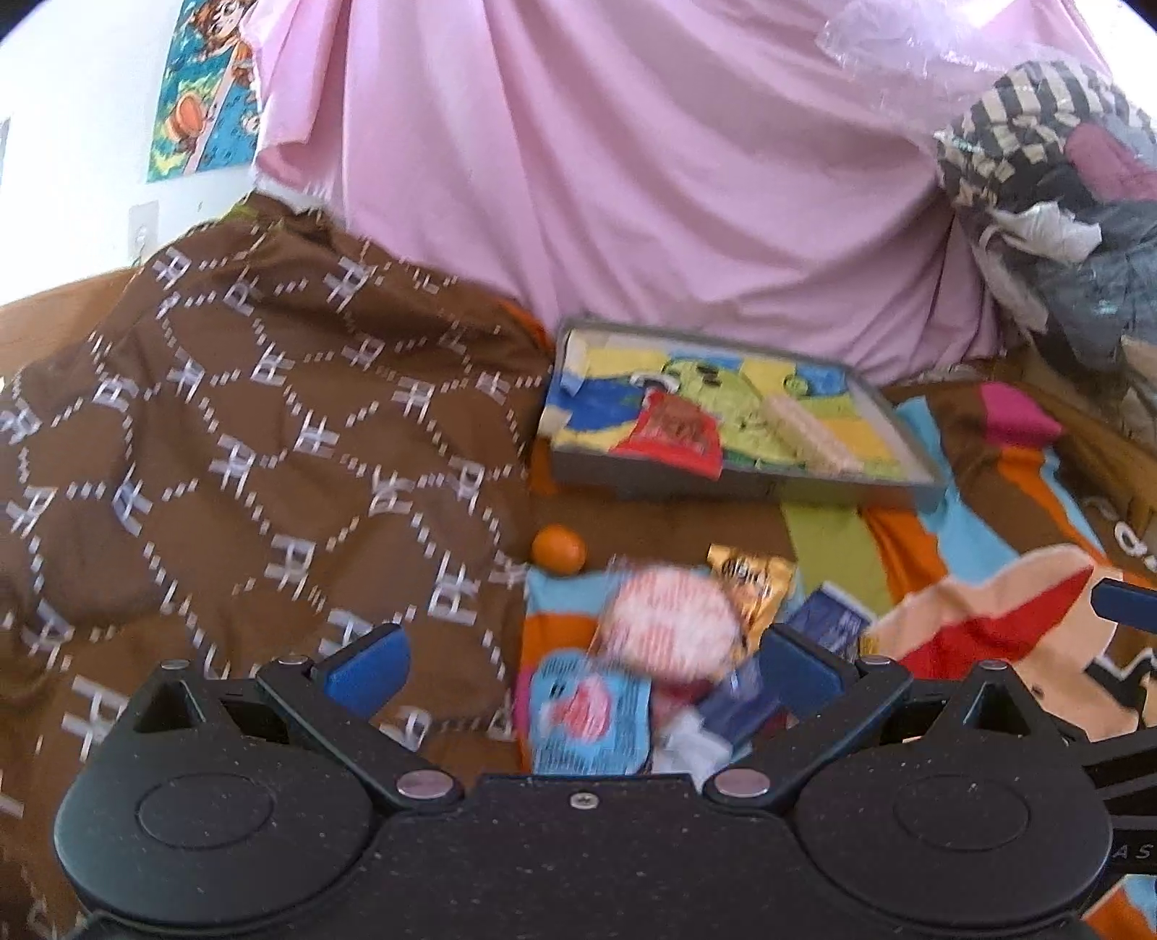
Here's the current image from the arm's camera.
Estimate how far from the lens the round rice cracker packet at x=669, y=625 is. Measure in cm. Around 28.8 cm.
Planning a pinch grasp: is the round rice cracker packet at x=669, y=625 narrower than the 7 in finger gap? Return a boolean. True
